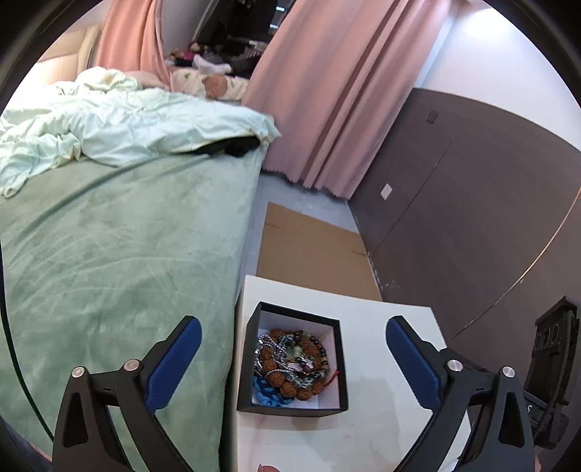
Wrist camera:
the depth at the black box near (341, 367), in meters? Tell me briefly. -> From the viewpoint of this photo, the black box near (341, 367) is 0.221 m away.
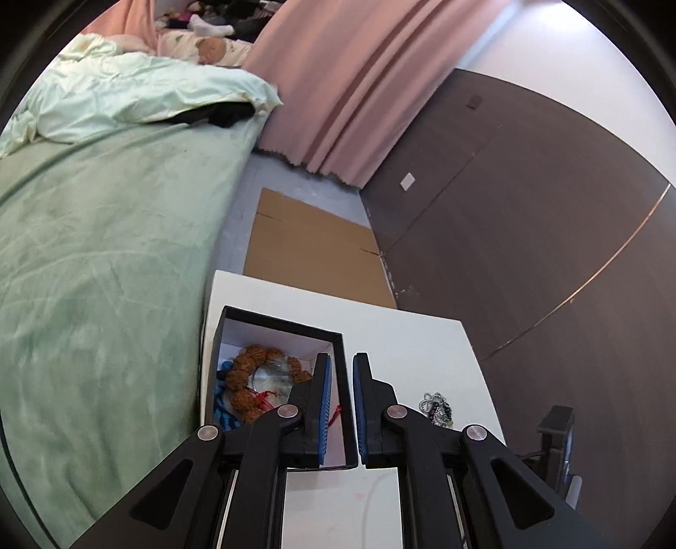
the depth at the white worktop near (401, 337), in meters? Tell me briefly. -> From the viewpoint of this photo, the white worktop near (401, 337) is 0.361 m away.
